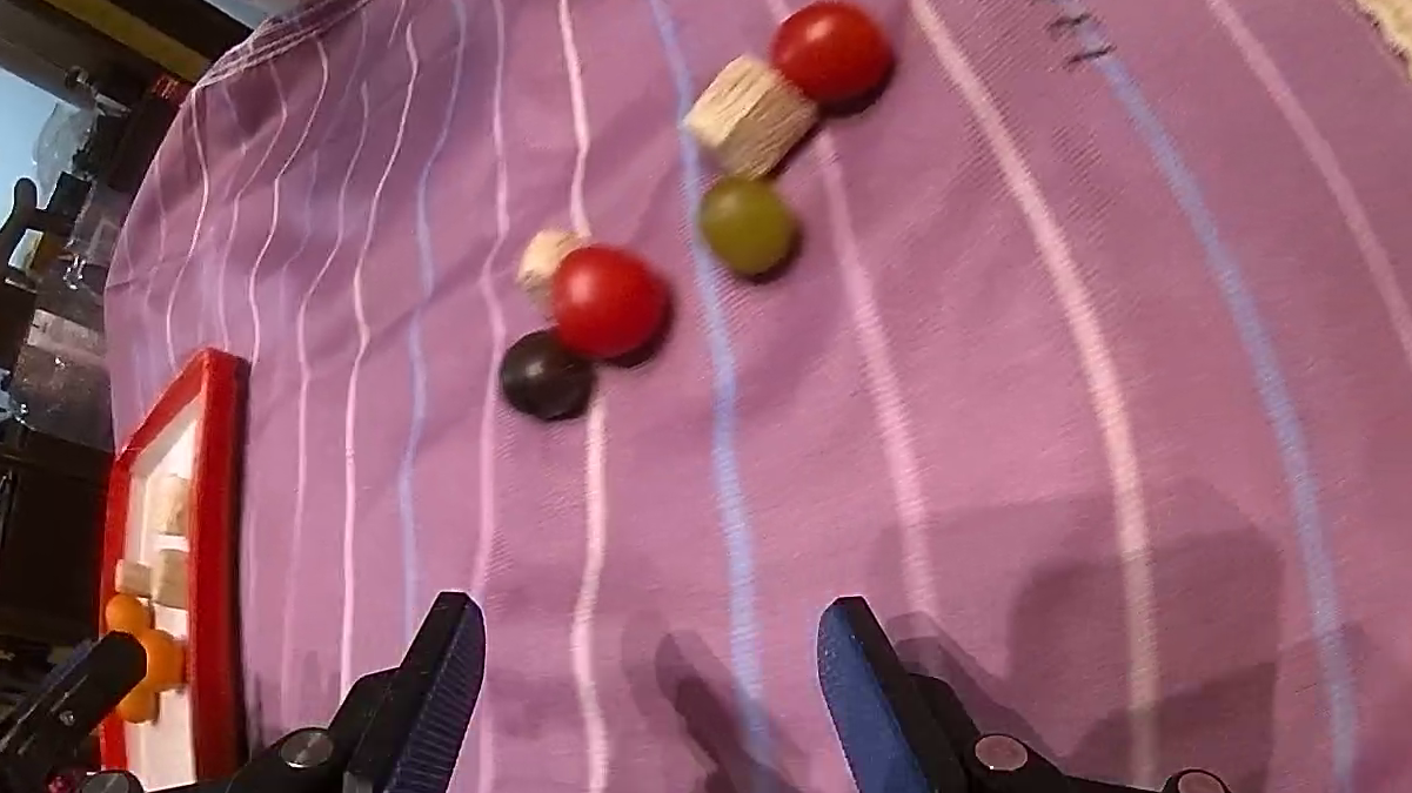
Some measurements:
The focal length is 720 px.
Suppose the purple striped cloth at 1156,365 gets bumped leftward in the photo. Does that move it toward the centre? yes
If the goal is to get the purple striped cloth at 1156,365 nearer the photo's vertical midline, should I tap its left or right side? right
